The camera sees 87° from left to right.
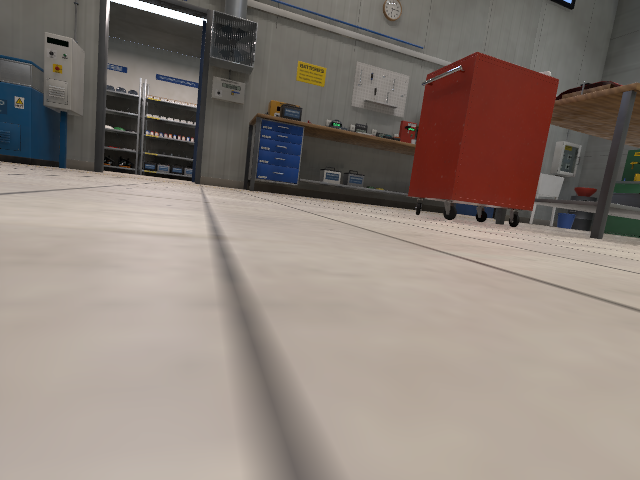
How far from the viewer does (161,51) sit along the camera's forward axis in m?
7.504

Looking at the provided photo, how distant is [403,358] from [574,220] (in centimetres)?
778.3

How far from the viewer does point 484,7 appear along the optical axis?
5.477m

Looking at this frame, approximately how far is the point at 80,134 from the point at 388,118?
411.5 cm

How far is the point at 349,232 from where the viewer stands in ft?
1.939

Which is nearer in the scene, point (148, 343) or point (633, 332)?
point (148, 343)

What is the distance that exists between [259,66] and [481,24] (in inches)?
148.39

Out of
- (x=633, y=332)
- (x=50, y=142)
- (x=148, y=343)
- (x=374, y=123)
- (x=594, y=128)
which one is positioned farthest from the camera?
(x=374, y=123)

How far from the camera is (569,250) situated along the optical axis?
81.2 centimetres

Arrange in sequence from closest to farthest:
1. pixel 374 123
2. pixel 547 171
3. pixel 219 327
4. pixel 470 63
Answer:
1. pixel 219 327
2. pixel 470 63
3. pixel 374 123
4. pixel 547 171

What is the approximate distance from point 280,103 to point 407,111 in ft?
6.872

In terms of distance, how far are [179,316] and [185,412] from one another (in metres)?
0.065

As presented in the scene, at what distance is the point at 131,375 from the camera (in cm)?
9.9

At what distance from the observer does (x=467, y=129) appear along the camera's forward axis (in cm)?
199.6

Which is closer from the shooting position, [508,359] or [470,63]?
[508,359]

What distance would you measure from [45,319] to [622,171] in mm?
8329

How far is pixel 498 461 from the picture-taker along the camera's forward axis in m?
0.082

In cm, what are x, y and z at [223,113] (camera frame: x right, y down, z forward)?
(-126.5, -165.8, 444.5)

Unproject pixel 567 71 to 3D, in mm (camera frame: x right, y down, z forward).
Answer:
(4582, -3120, 6279)

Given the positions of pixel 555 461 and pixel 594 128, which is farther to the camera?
pixel 594 128

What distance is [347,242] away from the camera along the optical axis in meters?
0.454

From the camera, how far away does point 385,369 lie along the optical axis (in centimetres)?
12.1

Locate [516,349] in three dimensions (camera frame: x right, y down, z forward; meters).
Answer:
(0.090, 0.050, 0.154)
